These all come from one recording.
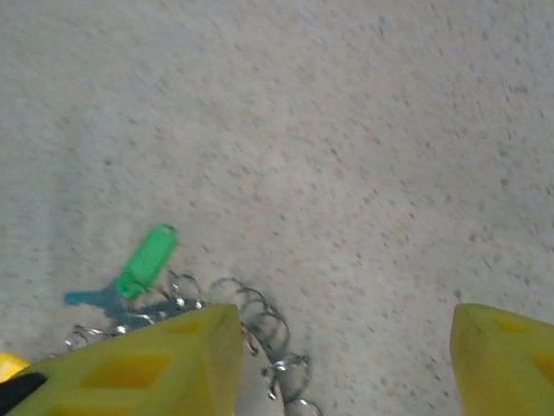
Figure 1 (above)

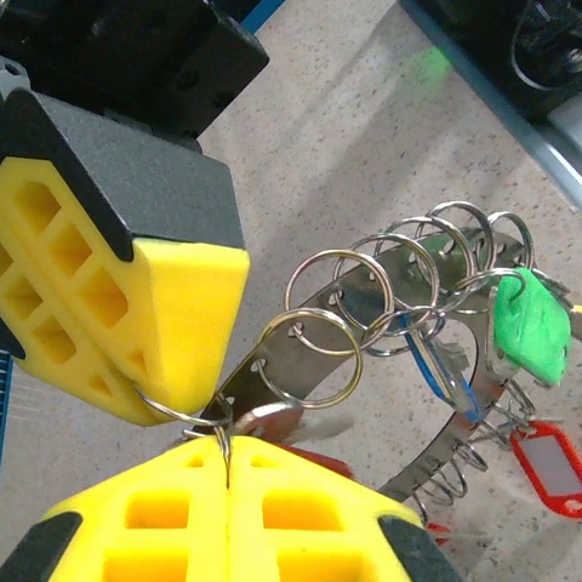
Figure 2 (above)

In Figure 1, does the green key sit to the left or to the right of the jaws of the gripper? Left
